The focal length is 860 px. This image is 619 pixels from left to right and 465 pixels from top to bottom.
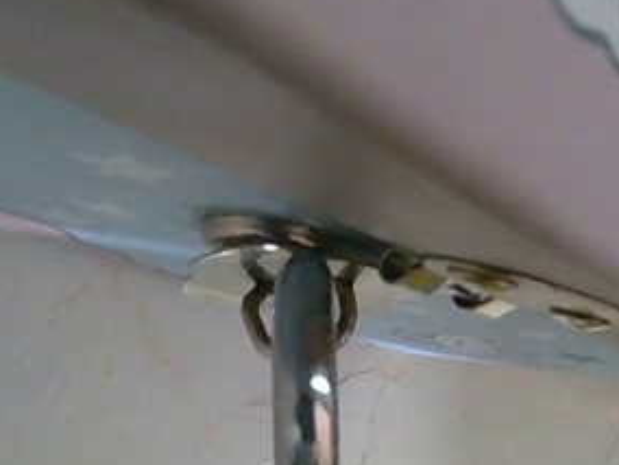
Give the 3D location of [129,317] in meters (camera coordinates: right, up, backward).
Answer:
(-0.026, -0.012, -0.124)

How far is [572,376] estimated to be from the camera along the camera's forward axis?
0.773 feet

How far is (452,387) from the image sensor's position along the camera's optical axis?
19.0cm

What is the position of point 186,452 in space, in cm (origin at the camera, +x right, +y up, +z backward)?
(-2.0, -3.5, -13.3)

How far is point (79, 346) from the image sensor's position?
0.386 ft

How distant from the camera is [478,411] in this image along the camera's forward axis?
0.656 ft

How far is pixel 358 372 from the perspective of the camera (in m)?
0.164

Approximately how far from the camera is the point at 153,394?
0.128m

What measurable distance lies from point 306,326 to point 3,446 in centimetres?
5.6

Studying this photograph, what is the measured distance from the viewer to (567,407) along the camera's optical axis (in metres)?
0.237

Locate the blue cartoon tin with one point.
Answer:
[593, 31]

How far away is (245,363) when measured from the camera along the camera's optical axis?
14.2cm
